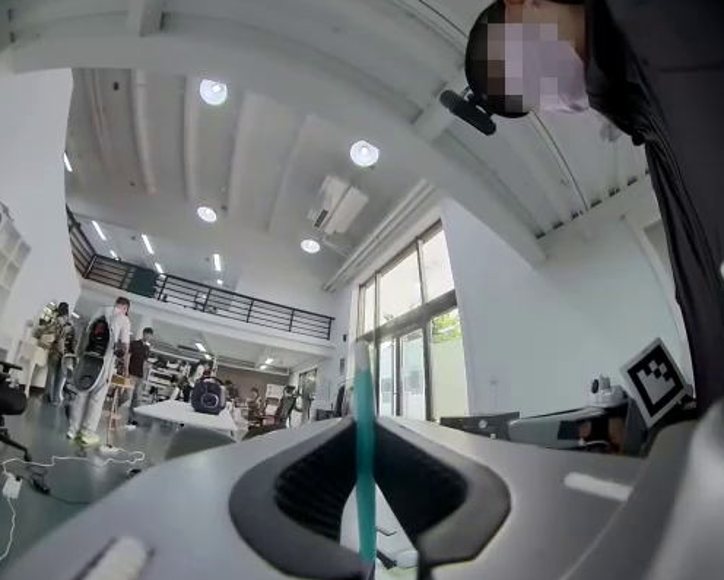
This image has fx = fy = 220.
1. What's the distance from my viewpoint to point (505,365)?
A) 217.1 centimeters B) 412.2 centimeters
A)
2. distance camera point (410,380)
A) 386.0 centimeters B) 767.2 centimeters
A)
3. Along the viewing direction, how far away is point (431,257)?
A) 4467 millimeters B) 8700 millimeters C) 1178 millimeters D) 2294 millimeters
A)
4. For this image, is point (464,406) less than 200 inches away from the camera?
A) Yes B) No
A)
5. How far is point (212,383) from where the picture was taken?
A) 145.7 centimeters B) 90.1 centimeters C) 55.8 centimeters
A)
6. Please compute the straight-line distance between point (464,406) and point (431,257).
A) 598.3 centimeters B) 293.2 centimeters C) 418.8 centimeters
B)
